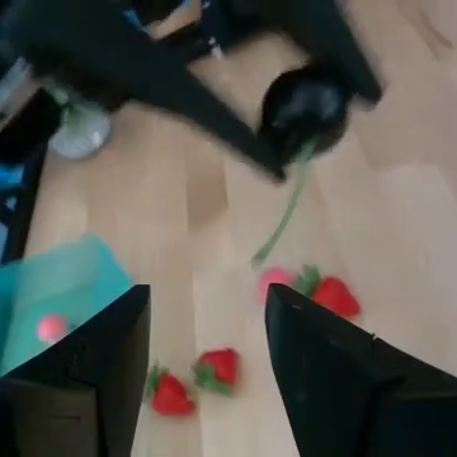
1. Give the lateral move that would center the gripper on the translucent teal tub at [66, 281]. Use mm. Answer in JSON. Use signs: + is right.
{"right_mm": -132}
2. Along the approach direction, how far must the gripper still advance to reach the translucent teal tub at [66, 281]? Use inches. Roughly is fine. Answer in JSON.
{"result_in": 13}
